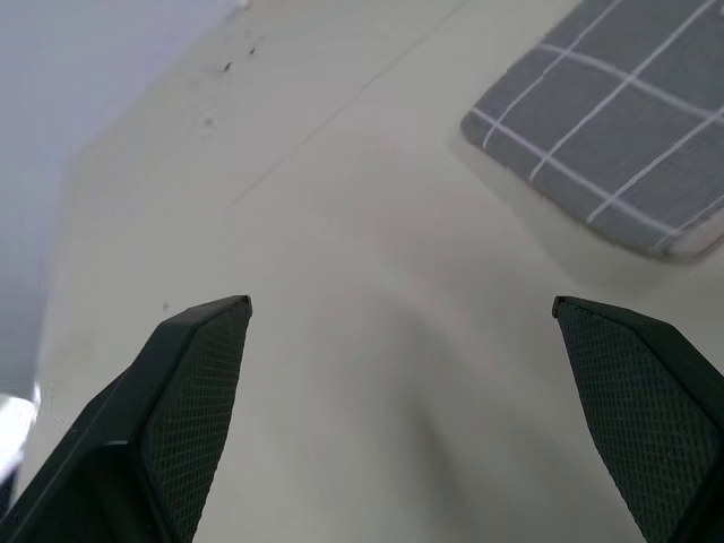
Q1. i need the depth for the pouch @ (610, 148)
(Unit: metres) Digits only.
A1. 0.156

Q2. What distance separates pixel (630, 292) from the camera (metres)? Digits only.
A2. 0.137

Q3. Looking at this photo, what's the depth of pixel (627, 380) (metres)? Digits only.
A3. 0.074

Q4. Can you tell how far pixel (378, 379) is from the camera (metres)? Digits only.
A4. 0.168

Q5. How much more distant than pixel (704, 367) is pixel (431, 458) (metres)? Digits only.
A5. 0.076

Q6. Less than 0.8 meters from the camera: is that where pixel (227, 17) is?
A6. yes

